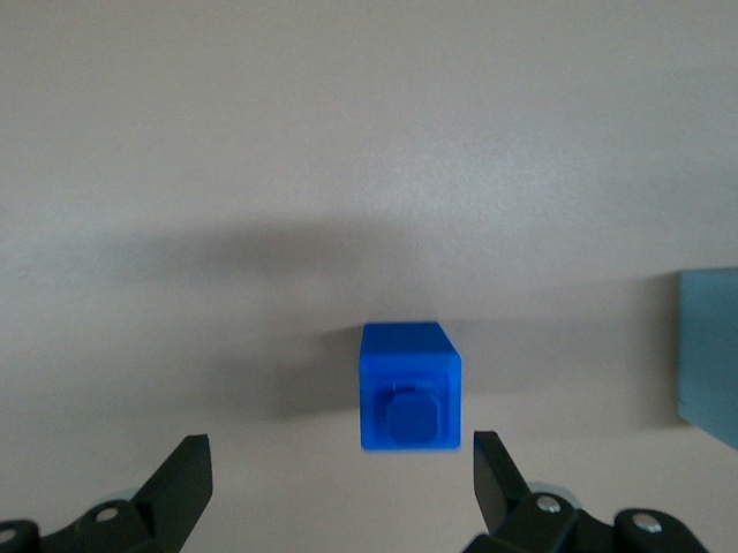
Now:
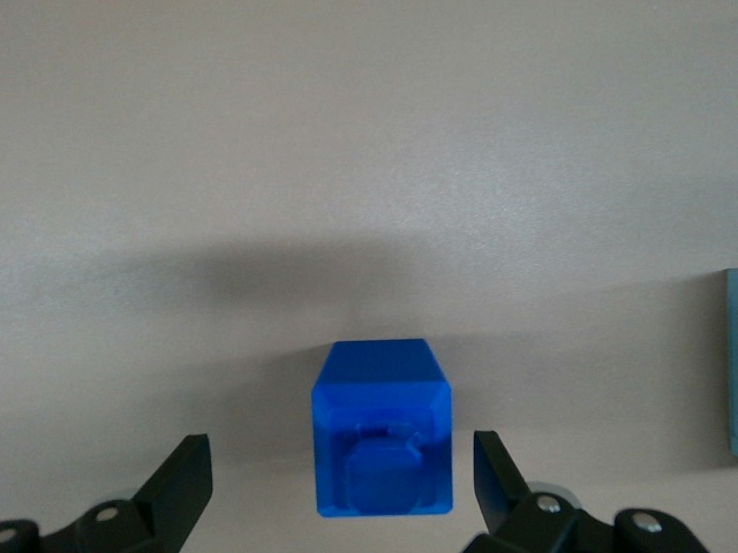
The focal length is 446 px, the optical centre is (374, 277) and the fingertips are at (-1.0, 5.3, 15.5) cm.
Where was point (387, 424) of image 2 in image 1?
[415, 383]
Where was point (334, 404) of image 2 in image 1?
[376, 369]
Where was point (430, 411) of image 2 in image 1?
[446, 376]
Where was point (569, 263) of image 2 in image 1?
[554, 262]
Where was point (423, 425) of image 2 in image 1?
[441, 386]
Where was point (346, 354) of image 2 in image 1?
[377, 332]
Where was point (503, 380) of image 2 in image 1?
[500, 355]
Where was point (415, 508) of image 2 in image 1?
[435, 441]
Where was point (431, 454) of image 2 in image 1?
[447, 404]
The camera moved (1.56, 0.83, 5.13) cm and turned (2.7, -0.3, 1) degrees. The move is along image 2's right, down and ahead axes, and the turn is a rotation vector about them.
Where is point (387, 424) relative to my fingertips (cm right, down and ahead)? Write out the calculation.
In image 1: (415, 383)
Lens distortion: small
Corrected for the turn = (415, 383) rotated by (-2.7, 0.3, -1) degrees = (420, 405)
Disparity in x = 420 - 387 = 33 px
Pixels from centre = 420 - 374 = 46 px
Depth = (focal length * move right - pixels from centre * move ahead) / disparity = (446 * 1.56 - 46 * 5.13) / 33 = (695.76 - 235.98) / 33 = 459.78 / 33 = 13.9 cm
Right of the camera = (x - centre x) * depth / focal length = (387 - 374) * 13.9 / 446 = 0.4 cm
Down from the camera = (y - centre y) * depth / focal length = (424 - 277) * 13.9 / 446 = 4.6 cm
Offset = (right, down, depth) - fingertips = (0.4, 4.6, 13.9) - (-1.0, 5.3, 15.5) = (1.4, -0.7, -1.6) cm
If I closed now, would that point be between the fingertips? yes
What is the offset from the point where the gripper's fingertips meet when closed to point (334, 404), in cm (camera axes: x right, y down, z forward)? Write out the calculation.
In image 1: (376, 369)
Lens distortion: small
Corrected for the turn = (376, 369) rotated by (-2.7, 0.3, -1) degrees = (380, 391)
Disparity in x = 380 - 334 = 46 px
Pixels from centre = 380 - 374 = 6 px
Depth = (focal length * move right - pixels from centre * move ahead) / disparity = (446 * 1.56 - 6 * 5.13) / 46 = (695.76 - 30.78) / 46 = 664.98 / 46 = 14.5 cm
Right of the camera = (x - centre x) * depth / focal length = (334 - 374) * 14.5 / 446 = -1.3 cm
Down from the camera = (y - centre y) * depth / focal length = (404 - 277) * 14.5 / 446 = 4.1 cm
Offset = (right, down, depth) - fingertips = (-1.3, 4.1, 14.5) - (-1.0, 5.3, 15.5) = (-0.3, -1.2, -1.0) cm
If I closed now, would that point be between the fingertips? maybe
